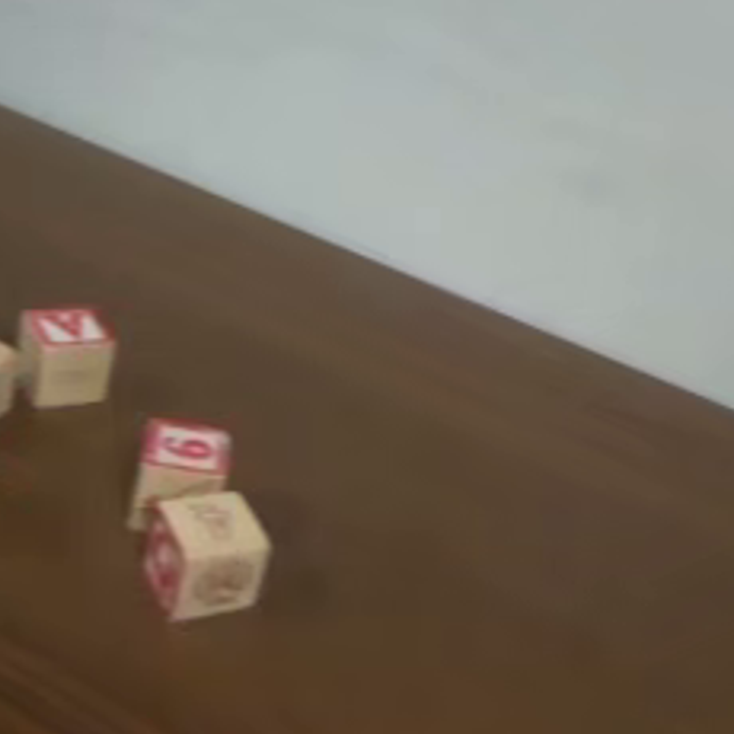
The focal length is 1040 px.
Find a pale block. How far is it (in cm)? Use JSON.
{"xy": [209, 544], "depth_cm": 34.8}
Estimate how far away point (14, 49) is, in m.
0.713
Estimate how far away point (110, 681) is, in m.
0.320
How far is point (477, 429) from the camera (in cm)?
52.6
